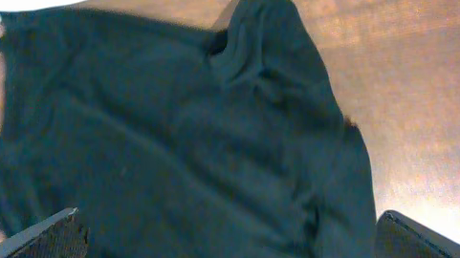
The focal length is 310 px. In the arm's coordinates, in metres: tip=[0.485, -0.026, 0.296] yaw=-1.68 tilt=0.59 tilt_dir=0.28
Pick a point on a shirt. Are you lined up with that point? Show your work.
Shirt: at (164, 140)
Where the gripper would land: (289, 166)
Error right in the image ≈ -0.171 m
Error up in the image ≈ 0.032 m
Image right, in the arm's axes = (cos(yaw), sin(yaw)) = (cos(-1.68), sin(-1.68)) = (-0.109, -0.994)
Image up, in the arm's axes = (-sin(yaw), cos(yaw)) = (0.994, -0.109)
Move = error right × image right + error up × image up = -0.171 × (-0.109, -0.994) + 0.032 × (0.994, -0.109) = (0.050, 0.166) m
Goal = tip + move = (0.485, -0.026) + (0.050, 0.166) = (0.535, 0.140) m
Distance to move = √(0.050² + 0.166²) = 0.173 m
Lined up (within 0.02 m)? 0.173 ≥ 0.02, so no
